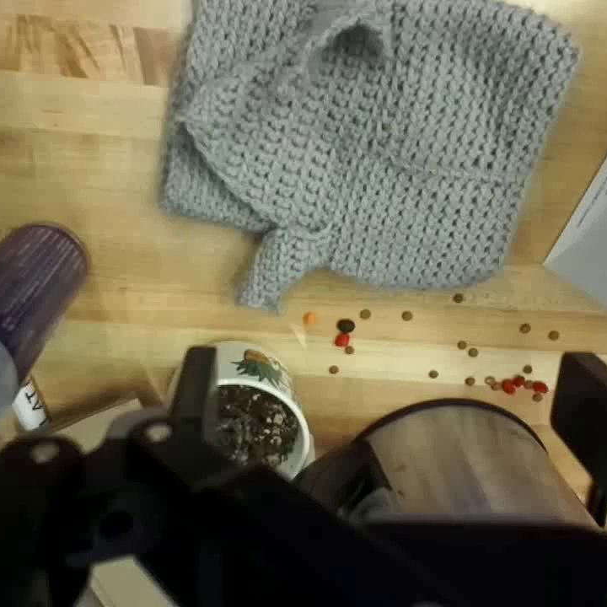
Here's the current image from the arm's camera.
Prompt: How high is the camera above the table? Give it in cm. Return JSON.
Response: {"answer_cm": 33.4}

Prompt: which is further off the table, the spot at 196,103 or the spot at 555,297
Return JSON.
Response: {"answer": "spot at 196,103"}

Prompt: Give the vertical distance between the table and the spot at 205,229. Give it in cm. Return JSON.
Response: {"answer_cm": 0.0}

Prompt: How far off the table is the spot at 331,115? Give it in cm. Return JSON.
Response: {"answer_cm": 2.0}

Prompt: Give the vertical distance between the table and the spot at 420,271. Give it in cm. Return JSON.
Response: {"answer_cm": 2.9}

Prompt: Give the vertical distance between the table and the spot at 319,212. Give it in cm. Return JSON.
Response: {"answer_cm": 2.4}

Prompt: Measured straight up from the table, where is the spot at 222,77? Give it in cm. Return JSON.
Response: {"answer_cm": 2.7}

